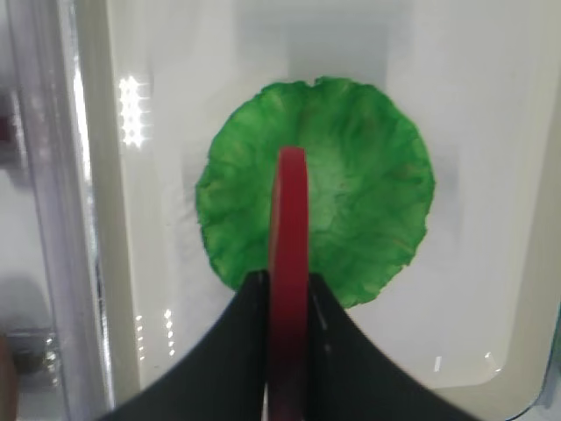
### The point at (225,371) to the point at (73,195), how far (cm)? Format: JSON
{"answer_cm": 18}

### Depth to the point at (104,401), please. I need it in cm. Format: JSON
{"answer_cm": 23}

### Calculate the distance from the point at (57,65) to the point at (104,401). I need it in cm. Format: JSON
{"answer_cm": 18}

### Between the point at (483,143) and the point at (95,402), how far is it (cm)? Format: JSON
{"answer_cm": 25}

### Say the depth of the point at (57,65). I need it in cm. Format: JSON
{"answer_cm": 20}

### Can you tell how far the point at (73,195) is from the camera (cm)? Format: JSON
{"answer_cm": 22}

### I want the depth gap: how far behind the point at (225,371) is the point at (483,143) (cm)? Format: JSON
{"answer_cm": 16}

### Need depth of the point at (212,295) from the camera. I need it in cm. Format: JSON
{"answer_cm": 24}

